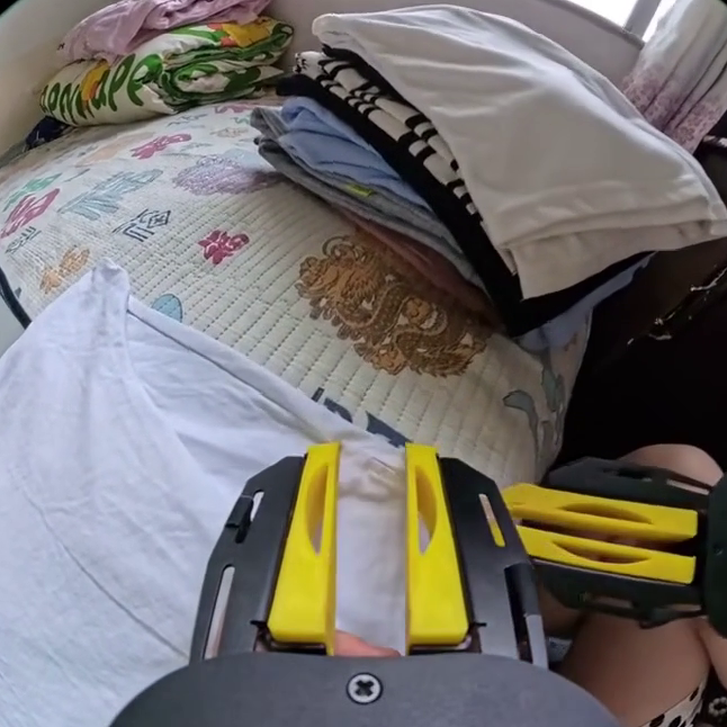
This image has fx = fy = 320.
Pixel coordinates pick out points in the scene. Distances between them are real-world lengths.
From the spot at pixel (337,385) to the spot at pixel (362,585) it is 23 centimeters.
Comparing the spot at pixel (552,439) and the spot at pixel (482,186), the more distant object is the spot at pixel (552,439).
Relative to the camera, the spot at pixel (337,385) sits at a depth of 39 centimeters.
The spot at pixel (125,598) sits 18 centimeters from the camera.
The camera sees the spot at pixel (362,585) at a depth of 25 centimeters.
The depth of the spot at pixel (187,324) is 40 centimeters.
Measured point to point, the spot at pixel (482,186) and the spot at pixel (552,439) are 39 centimeters apart.
The distance between the lens and the spot at pixel (211,262) is 48 centimeters.
